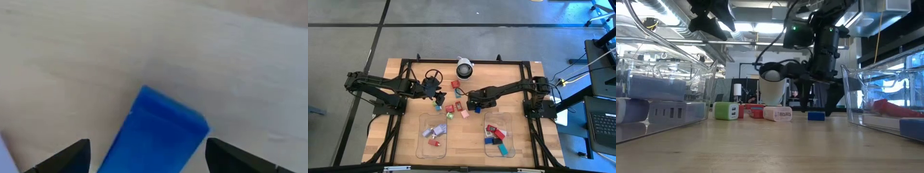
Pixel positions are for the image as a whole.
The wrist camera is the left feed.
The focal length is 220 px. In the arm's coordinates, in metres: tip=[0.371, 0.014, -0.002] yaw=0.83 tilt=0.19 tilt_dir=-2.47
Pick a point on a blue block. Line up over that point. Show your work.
Blue block: pixel (148, 149)
Spot straight below the gripper: (151, 148)
Offset right in the picture ≈ -0.001 m
Offset up in the picture ≈ 0.001 m
Picture right, in the arm's axes = (cos(yaw), sin(yaw)) = (cos(0.83), sin(0.83)) = (0.675, 0.738)
Picture up, in the arm's axes = (-sin(yaw), cos(yaw)) = (-0.738, 0.675)
Move = offset right · picture right + offset up · picture up = -0.001 · (0.675, 0.738) + 0.001 · (-0.738, 0.675) = (-0.001, 0.000) m
New position = tip + move = (0.371, 0.014) + (-0.001, 0.000) = (0.370, 0.014) m
Distance to move = √((-0.001)² + 0.000²) = 0.001 m
Lined up before the move (within 0.02 m)? 0.001 < 0.02, so yes
